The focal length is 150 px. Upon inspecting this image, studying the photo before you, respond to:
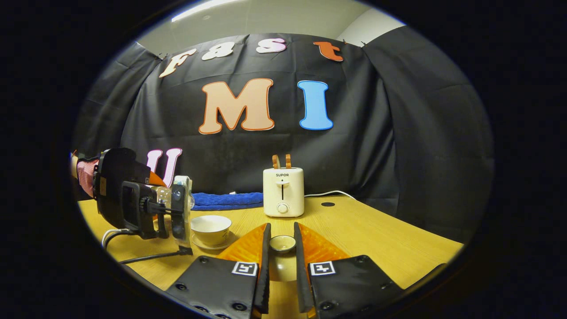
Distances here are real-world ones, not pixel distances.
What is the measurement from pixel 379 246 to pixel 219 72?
103.3 cm

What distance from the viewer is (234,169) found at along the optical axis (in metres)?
0.683

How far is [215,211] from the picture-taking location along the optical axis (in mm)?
447

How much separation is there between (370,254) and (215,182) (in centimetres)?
73.4

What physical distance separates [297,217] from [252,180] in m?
0.353

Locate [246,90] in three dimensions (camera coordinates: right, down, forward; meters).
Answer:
(-0.194, -0.420, 0.615)

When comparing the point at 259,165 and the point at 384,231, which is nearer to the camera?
the point at 384,231

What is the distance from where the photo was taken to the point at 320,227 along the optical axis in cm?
32.5

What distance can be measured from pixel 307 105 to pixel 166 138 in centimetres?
82.0

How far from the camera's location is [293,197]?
40.6cm

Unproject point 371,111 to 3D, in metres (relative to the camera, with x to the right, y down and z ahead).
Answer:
(0.452, -0.305, 0.593)

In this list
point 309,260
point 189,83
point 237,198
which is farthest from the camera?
point 189,83

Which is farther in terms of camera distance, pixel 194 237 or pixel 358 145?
pixel 358 145

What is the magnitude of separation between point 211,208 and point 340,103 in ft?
2.624

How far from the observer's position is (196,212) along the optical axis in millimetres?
403

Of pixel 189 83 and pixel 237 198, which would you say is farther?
pixel 189 83

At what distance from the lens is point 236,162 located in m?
0.673

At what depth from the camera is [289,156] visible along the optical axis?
512 millimetres

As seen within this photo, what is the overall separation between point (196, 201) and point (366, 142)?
0.794 meters

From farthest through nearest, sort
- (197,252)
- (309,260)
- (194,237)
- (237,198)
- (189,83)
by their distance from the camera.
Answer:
(189,83)
(237,198)
(194,237)
(197,252)
(309,260)

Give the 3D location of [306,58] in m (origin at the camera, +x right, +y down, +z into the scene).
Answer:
(0.136, -0.719, 0.634)

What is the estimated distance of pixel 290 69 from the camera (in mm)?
630

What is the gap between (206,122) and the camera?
614mm
